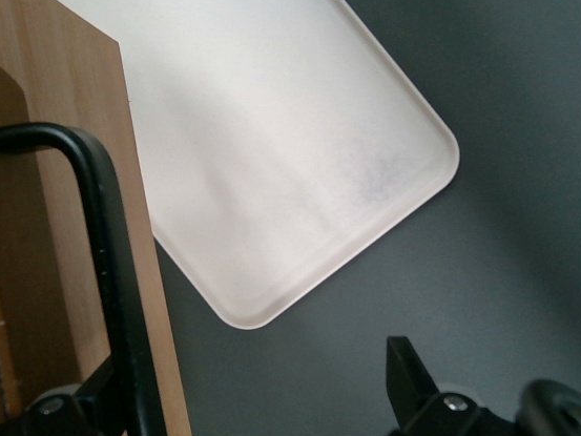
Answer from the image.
(1) Taking the spot at pixel (87,386) as the closer one, how much farther is the spot at pixel (474,305)? Answer in m. Round it.
Solution: 0.26 metres
(2) am i right that the spot at pixel (26,35) is further from camera than the spot at pixel (164,109)
Solution: No
(3) How far does the camera sit from the spot at pixel (437,84)? Answer in m. Round it.
Solution: 0.35 metres
(4) Which one's nearer, the spot at pixel (56,91) or the handle at (121,300)?
Solution: The handle at (121,300)
(5) From the camera, how far is the spot at pixel (483,278)? Answer in m. Round it.
Solution: 0.37 metres
(6) Kindly provide the distance between the spot at pixel (164,109) and the spot at pixel (87,386). Answer in m. Round it.
Solution: 0.31 metres
